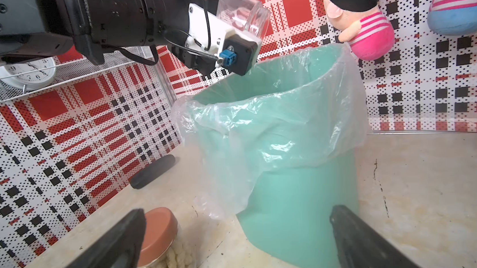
Q1. If I flick the jar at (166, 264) sideways toward whichever left-or-right border of the image is closest, does it go left or right?
A1. Left

Q2. Does the jar lie within pixel columns width / 2 to width?
A2. No

